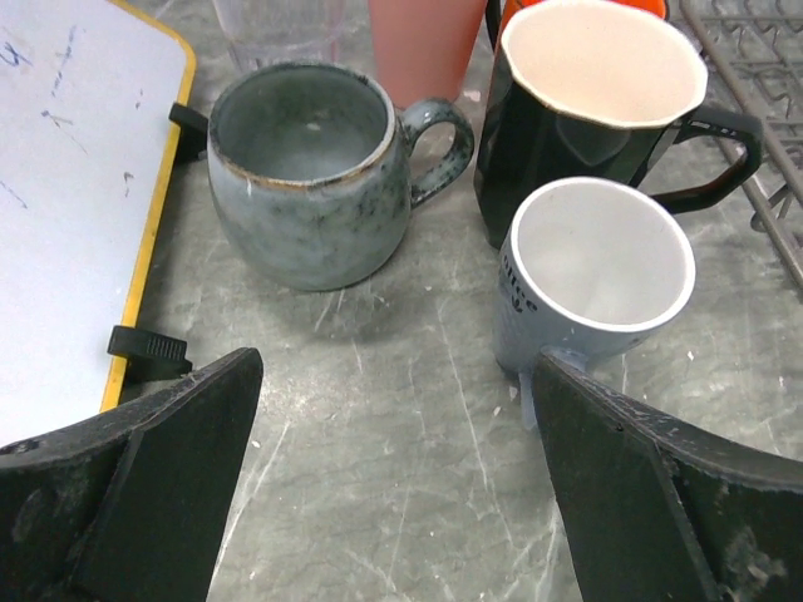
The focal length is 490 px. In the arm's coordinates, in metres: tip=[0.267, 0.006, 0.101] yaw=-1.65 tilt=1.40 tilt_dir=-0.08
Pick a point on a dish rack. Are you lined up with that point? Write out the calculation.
Dish rack: at (750, 38)
Where the gripper would land if it went straight down: (396, 445)
Error right in the image ≈ 0.285 m
Error up in the image ≈ 0.336 m
Image right, in the arm's axes = (cos(yaw), sin(yaw)) = (cos(-1.65), sin(-1.65)) = (-0.079, -0.997)
Image up, in the arm's axes = (-sin(yaw), cos(yaw)) = (0.997, -0.079)
Move = error right × image right + error up × image up = 0.285 × (-0.079, -0.997) + 0.336 × (0.997, -0.079) = (0.312, -0.311) m
Target = tip + move = (0.267, 0.006) + (0.312, -0.311) = (0.579, -0.305) m
Distance to move = √(0.312² + (-0.311)²) = 0.441 m
Lined up (within 0.02 m)? 0.441 ≥ 0.02, so no
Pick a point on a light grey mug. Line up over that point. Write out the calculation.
Light grey mug: at (597, 260)
Where the gripper would land if it went straight down: (396, 445)
Error right in the image ≈ 0.090 m
Error up in the image ≈ 0.072 m
Image right, in the arm's axes = (cos(yaw), sin(yaw)) = (cos(-1.65), sin(-1.65)) = (-0.079, -0.997)
Image up, in the arm's axes = (-sin(yaw), cos(yaw)) = (0.997, -0.079)
Move = error right × image right + error up × image up = 0.090 × (-0.079, -0.997) + 0.072 × (0.997, -0.079) = (0.065, -0.095) m
Target = tip + move = (0.267, 0.006) + (0.065, -0.095) = (0.332, -0.089) m
Distance to move = √(0.065² + (-0.095)²) = 0.115 m
Already lined up (within 0.02 m)? 0.115 ≥ 0.02, so no
